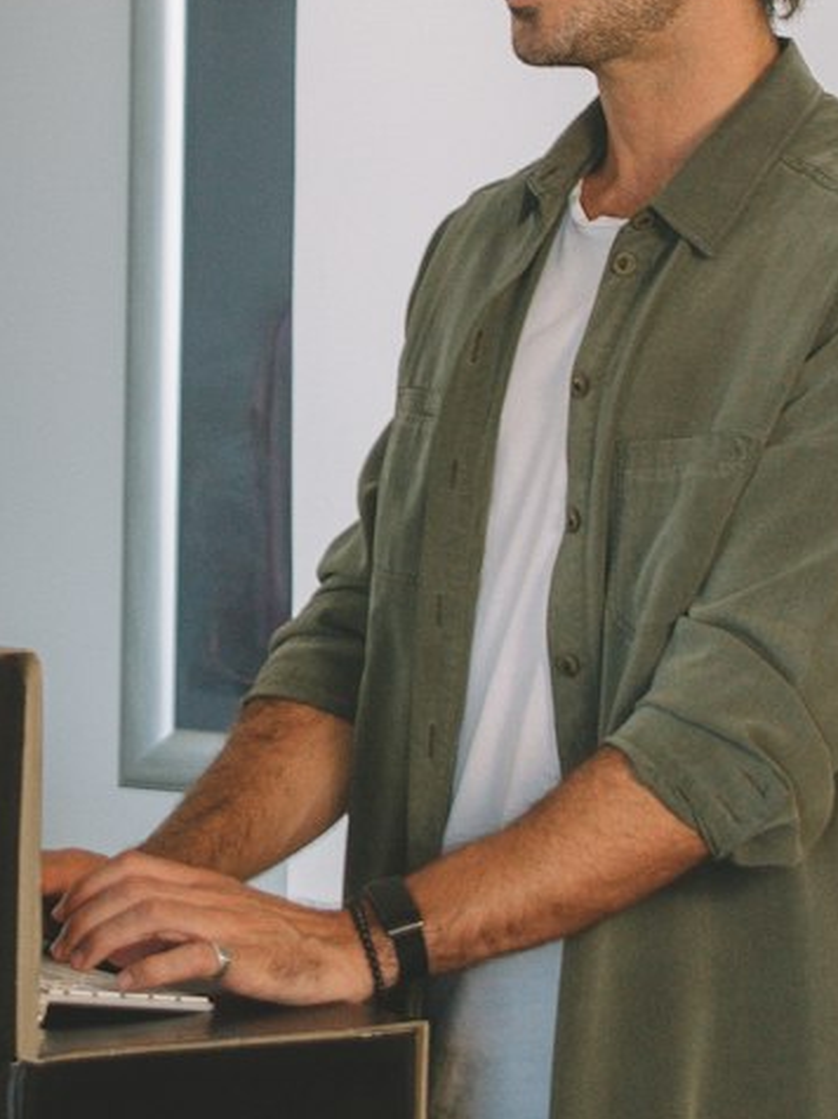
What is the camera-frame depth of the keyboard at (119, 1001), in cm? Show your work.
Edge pixels: (38, 1001), (213, 1001)
Real size across the view ≈ 9.7 cm
Size in the image = 213 - 38 = 175 px
Focal length ≈ 3520 px
Depth = focal length * real size / size in the image = 3520 * 9.7 / 175 = 195.1 cm
